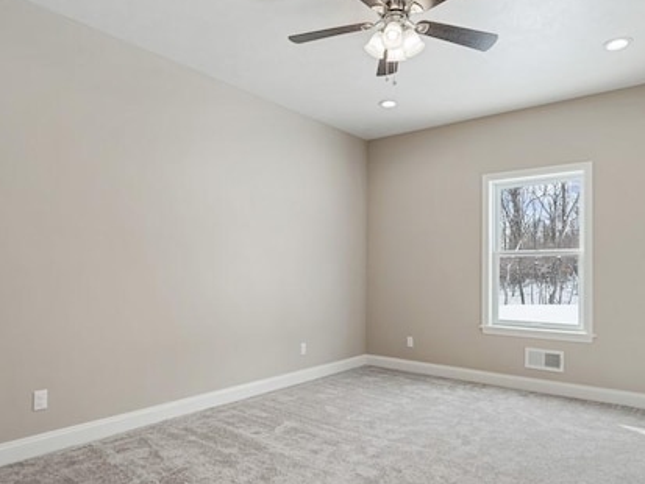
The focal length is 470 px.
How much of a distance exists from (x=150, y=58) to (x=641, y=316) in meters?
4.60

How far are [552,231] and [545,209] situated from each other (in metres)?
0.23

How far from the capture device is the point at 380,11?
2.84m

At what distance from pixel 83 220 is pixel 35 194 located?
33 cm

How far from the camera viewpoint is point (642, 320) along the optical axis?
13.0 feet

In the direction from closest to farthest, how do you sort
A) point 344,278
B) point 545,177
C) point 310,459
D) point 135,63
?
point 310,459, point 135,63, point 545,177, point 344,278

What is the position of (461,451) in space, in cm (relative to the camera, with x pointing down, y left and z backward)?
(138, -92, -296)

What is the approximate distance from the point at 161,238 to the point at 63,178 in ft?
2.66

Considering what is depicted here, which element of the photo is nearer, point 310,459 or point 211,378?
point 310,459

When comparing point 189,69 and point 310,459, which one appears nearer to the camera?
point 310,459

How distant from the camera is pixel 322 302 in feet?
17.4

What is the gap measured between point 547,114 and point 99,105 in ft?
13.0

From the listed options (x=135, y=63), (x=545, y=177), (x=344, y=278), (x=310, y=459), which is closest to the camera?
(x=310, y=459)

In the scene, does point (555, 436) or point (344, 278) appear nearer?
point (555, 436)

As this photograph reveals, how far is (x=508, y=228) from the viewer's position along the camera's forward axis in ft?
16.3

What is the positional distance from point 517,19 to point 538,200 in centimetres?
216

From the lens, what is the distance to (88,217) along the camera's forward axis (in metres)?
3.39

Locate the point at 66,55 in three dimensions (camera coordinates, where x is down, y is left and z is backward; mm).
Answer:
(-1232, 1697, -3350)

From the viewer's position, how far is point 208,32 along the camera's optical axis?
3.46 m

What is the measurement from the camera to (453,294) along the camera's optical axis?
5.16 metres

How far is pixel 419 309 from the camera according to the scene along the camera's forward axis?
5412mm

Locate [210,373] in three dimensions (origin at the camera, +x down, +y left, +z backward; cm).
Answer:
(116, 97, -410)

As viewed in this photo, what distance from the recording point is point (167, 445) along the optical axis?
3.18 m
